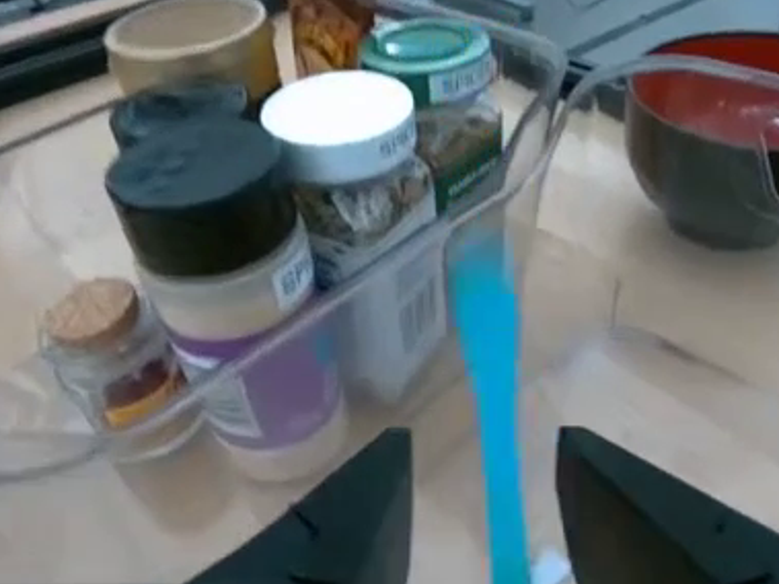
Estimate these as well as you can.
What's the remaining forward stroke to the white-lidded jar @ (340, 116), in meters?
The white-lidded jar @ (340, 116) is 0.102 m ahead.

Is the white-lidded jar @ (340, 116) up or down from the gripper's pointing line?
Move up.

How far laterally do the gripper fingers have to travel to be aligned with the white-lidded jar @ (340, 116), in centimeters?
It's 3.2 cm left.

